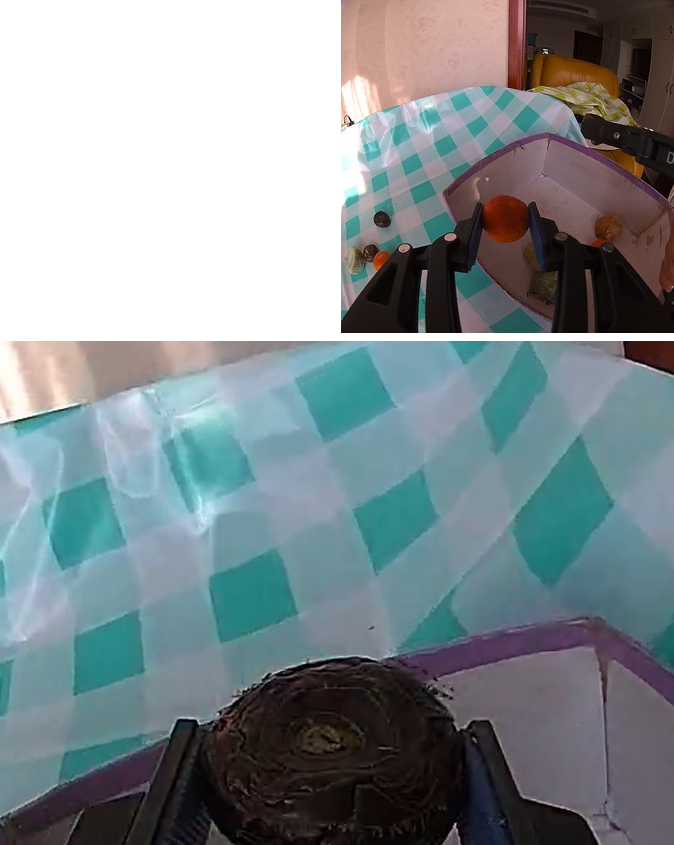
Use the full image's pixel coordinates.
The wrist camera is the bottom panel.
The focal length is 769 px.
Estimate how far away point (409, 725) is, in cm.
11.2
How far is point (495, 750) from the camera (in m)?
0.108
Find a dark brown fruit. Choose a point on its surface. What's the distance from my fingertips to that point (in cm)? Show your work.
Where the fingertips would meet: pixel (340, 766), depth ≈ 12.9 cm
Dark brown fruit: pixel (329, 769), depth ≈ 10.4 cm
Ahead = object depth - fingertip depth = 10.4 - 12.9 = -2.5 cm
Right of the fingertips ≈ -0.2 cm
Down from the fingertips ≈ -0.6 cm
Distance = √(ahead² + right² + down²) = √((-2.5)² + (-0.2)² + (-0.6)²) = 2.6 cm
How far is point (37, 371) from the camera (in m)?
1.040
